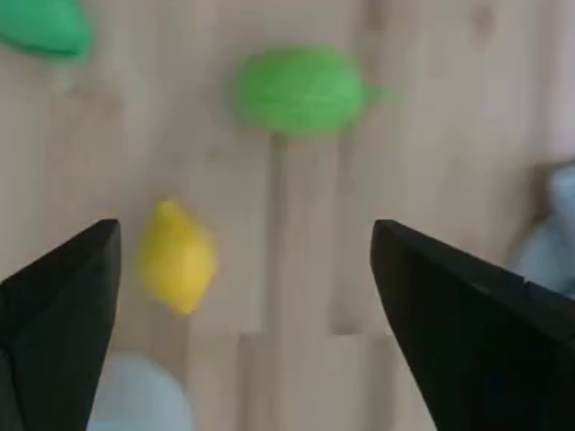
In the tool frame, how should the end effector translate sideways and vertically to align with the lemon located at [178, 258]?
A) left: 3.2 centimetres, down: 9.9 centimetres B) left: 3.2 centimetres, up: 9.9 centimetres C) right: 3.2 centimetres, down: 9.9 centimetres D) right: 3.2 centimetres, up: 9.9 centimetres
A
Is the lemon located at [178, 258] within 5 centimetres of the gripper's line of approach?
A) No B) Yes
A
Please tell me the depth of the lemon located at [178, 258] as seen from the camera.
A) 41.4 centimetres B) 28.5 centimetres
B
